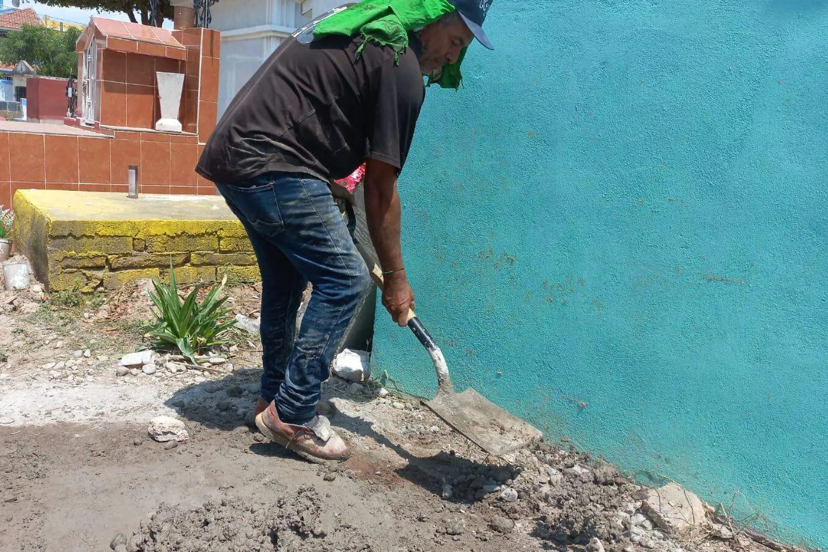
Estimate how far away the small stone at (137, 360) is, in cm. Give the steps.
Edges: (119, 362), (156, 356)
Real size ≈ 20.1 cm
Size in the image = sqrt((156 - 119)^2 + (362 - 356)^2) = 37 px
Focal length ≈ 680 px
Distance = focal length * real size / size in the image = 680 * 20.1 / 37 = 369.4 cm
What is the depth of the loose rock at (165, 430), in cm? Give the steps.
Edges: (147, 431), (186, 429)
Real size ≈ 16.1 cm
Size in the image = sqrt((186 - 147)^2 + (431 - 429)^2) = 39 px
Distance = focal length * real size / size in the image = 680 * 16.1 / 39 = 280.7 cm
